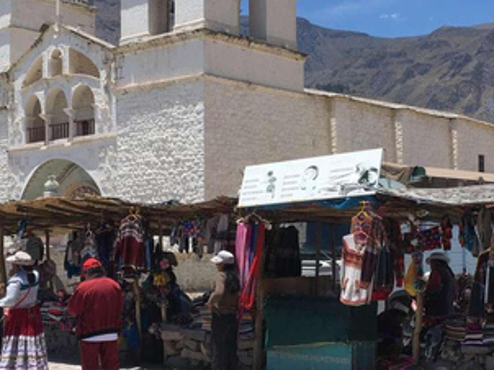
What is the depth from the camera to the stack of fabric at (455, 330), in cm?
841.4
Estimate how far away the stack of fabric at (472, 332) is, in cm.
814.8
